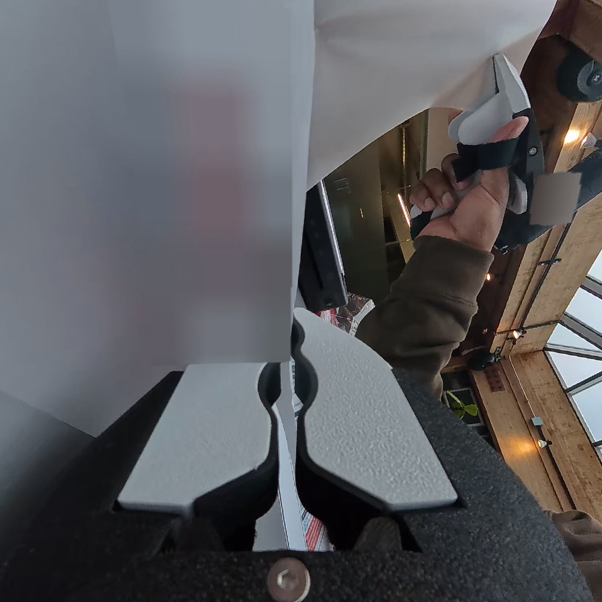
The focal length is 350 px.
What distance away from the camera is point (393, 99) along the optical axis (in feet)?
1.084

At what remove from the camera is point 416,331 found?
0.364 meters

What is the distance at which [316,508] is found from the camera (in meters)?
0.070

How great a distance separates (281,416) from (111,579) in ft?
0.802

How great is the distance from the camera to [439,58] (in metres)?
0.316

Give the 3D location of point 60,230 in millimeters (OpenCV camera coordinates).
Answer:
(-73, -20, 108)

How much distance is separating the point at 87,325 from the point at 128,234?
0.158ft

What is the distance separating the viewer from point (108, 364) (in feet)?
0.370

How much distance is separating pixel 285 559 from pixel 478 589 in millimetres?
27

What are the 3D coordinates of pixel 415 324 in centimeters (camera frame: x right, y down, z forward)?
(11.8, 2.9, 36.7)

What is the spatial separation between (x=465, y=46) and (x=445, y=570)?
377 millimetres

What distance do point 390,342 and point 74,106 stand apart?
1.041 ft

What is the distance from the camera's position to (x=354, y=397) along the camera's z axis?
0.277 ft

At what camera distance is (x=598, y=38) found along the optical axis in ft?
7.536

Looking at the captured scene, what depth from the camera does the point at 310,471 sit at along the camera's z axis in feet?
0.219

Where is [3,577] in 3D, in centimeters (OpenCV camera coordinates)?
(-4.5, 4.2, 4.8)

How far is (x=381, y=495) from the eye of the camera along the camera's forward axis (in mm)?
61
